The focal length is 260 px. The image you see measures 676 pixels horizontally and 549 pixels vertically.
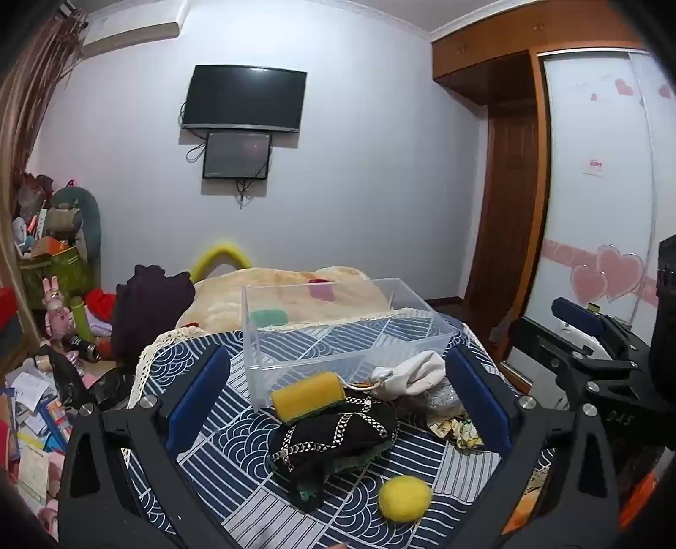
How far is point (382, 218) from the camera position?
188.3 centimetres

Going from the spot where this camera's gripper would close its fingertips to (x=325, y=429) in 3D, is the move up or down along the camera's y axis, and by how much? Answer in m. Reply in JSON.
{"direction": "down", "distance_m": 0.090}

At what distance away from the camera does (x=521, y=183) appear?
1.665 metres

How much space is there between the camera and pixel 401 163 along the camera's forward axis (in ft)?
5.876

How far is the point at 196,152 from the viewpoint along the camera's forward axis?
127.7 centimetres

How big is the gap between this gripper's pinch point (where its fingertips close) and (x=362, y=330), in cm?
29.1

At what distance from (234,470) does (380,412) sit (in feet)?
0.511

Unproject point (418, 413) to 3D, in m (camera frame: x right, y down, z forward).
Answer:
(0.093, 0.164, 0.262)

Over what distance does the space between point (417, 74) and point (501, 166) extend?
107.9 centimetres

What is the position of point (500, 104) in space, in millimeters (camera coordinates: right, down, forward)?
(1508, -1570, 1687)

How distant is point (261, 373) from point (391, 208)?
1813 mm

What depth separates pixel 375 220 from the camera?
1.863m

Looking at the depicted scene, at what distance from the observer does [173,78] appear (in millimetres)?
1030

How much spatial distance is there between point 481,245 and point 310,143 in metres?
1.736

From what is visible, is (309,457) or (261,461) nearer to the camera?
(309,457)

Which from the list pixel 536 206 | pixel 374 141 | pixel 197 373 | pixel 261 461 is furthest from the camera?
pixel 374 141

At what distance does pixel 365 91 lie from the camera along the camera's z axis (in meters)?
1.515

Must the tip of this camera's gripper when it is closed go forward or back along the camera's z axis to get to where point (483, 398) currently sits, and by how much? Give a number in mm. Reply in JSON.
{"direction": "back", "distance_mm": 55}

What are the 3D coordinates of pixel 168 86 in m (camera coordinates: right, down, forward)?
(-1.061, -1.163, 1.038)

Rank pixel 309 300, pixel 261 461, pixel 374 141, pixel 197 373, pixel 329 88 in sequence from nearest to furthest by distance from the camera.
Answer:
pixel 197 373 < pixel 261 461 < pixel 309 300 < pixel 329 88 < pixel 374 141

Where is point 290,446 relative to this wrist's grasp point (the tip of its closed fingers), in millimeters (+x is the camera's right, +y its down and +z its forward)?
(-39, 104, 42)

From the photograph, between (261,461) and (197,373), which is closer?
(197,373)

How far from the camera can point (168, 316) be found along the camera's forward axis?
646mm

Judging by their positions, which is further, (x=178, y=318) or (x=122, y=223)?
(x=122, y=223)

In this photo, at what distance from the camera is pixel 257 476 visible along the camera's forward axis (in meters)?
0.183

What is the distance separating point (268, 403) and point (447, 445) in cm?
21.0

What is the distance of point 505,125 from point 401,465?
2.579 m
